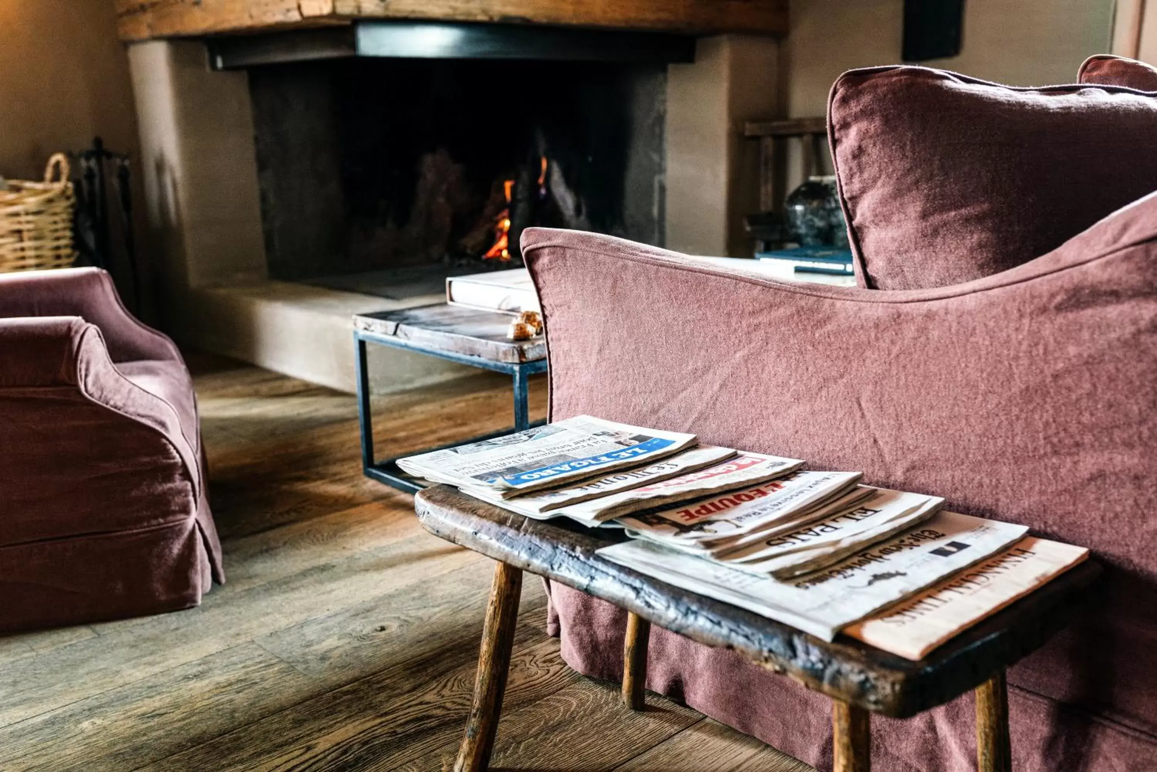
The range from the camera to the blue book located at (812, 259) is 3.39 metres.
